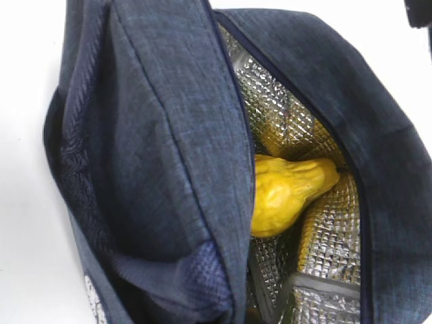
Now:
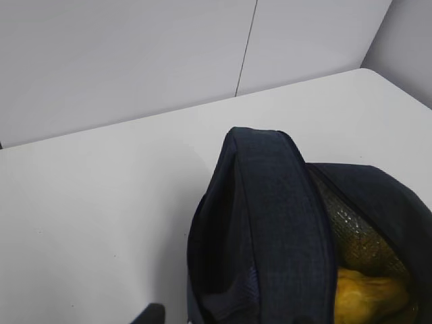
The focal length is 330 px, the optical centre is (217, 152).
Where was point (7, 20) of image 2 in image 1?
out of view
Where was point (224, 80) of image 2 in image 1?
out of view
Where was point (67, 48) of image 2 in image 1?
out of view
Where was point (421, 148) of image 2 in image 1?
out of view
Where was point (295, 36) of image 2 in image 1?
out of view
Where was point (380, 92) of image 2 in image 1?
out of view
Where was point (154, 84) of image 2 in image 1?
out of view
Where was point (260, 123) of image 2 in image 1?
out of view
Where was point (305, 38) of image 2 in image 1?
out of view
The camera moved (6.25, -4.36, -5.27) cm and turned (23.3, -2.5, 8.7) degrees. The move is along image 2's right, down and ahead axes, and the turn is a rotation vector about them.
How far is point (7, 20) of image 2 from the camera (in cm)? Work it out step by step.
In image 1: out of view, so can't triangulate
Depth by eye: about 35.2 cm
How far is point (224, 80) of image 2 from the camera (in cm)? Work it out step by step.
In image 1: out of view, so can't triangulate
Depth by eye: about 59.0 cm
